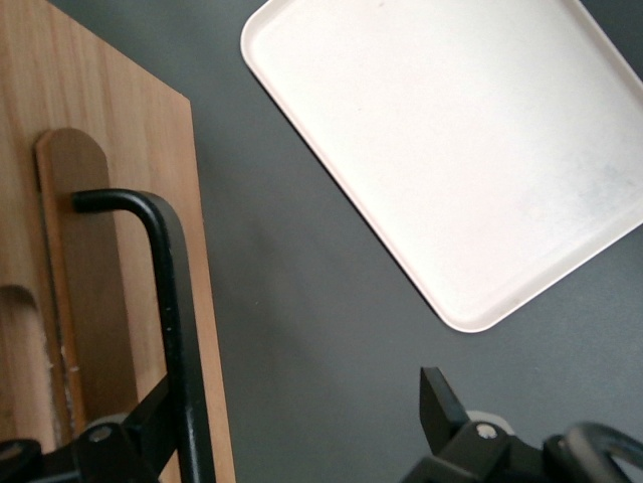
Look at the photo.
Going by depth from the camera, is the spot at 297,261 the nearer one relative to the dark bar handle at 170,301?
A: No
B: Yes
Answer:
A: No
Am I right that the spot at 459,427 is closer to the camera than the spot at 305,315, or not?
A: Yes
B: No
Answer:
A: Yes
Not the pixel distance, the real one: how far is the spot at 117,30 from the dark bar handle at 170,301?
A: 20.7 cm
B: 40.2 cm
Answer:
B: 40.2 cm
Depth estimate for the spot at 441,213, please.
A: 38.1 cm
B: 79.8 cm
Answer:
A: 38.1 cm
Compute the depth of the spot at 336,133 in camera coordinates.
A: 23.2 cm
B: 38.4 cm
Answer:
B: 38.4 cm
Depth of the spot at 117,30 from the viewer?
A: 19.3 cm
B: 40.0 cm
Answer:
B: 40.0 cm
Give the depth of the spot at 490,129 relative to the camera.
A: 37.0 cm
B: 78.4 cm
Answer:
A: 37.0 cm
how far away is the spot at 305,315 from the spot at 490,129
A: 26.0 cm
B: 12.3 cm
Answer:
A: 26.0 cm
